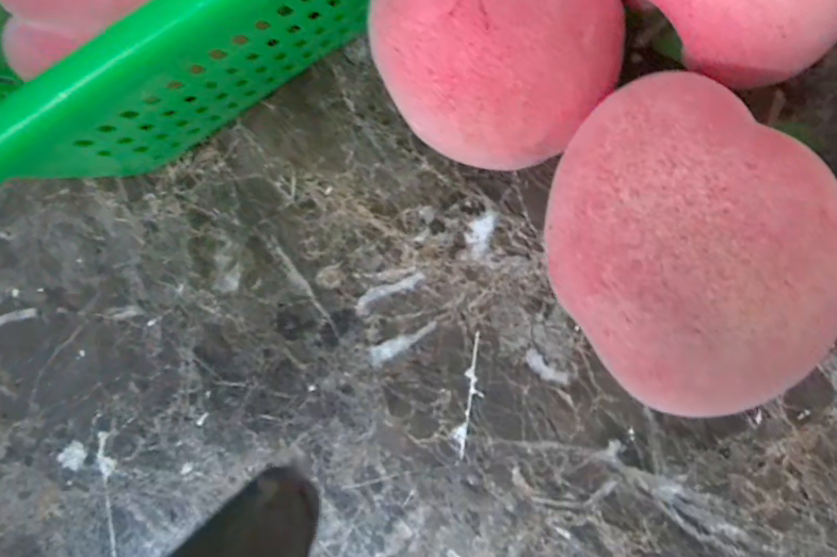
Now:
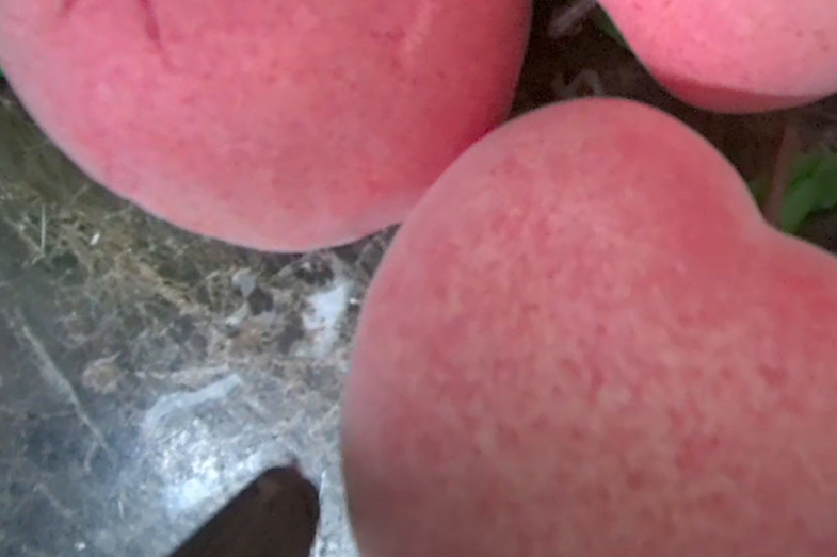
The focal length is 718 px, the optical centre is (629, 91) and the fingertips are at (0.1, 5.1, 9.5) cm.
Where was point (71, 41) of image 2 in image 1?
[450, 30]
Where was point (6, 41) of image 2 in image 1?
[407, 34]
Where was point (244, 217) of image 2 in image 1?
[499, 128]
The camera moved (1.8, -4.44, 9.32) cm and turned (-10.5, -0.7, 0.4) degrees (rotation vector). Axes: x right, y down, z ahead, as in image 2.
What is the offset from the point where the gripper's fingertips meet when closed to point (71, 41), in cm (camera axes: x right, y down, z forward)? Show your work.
Match in image 1: (450, 30)
Lens distortion: small
Corrected for the turn = (450, 30) rotated by (10.5, 0.7, -0.4) degrees = (453, -104)
Parallax in x = 453 - 71 = 382 px
Pixels from centre = 453 - 629 = -176 px
Depth = (focal length × move right - pixels from centre × move ahead) / parallax = (718 × 1.8 - (-176) × 9.32) / 382 = (1292.4 - (-1640.32)) / 382 = 2932.72 / 382 = 7.7 cm
Right of the camera = (x - centre x) × depth / focal length = (71 - 629) × 7.7 / 718 = -6.0 cm
Down from the camera = (y - centre y) × depth / focal length = (41 - 91) × 7.7 / 718 = -0.5 cm
Offset = (right, down, depth) - fingertips = (-6.0, -0.5, 7.7) - (0.1, 5.1, 9.5) = (-6.1, -5.6, -1.8) cm
Is that point where the fingertips would close? no
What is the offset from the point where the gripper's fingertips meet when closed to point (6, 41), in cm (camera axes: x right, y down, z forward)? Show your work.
Match in image 1: (407, 34)
Lens distortion: small
Corrected for the turn = (407, 34) rotated by (10.5, 0.7, -0.4) degrees = (409, -100)
Parallax in x = 409 - 6 = 403 px
Pixels from centre = 409 - 629 = -220 px
Depth = (focal length × move right - pixels from centre × move ahead) / parallax = (718 × 1.8 - (-220) × 9.32) / 403 = (1292.4 - (-2050.4)) / 403 = 3342.8 / 403 = 8.3 cm
Right of the camera = (x - centre x) × depth / focal length = (6 - 629) × 8.3 / 718 = -7.2 cm
Down from the camera = (y - centre y) × depth / focal length = (41 - 91) × 8.3 / 718 = -0.6 cm
Offset = (right, down, depth) - fingertips = (-7.2, -0.6, 8.3) - (0.1, 5.1, 9.5) = (-7.3, -5.7, -1.2) cm
Is that point where the fingertips would close? no
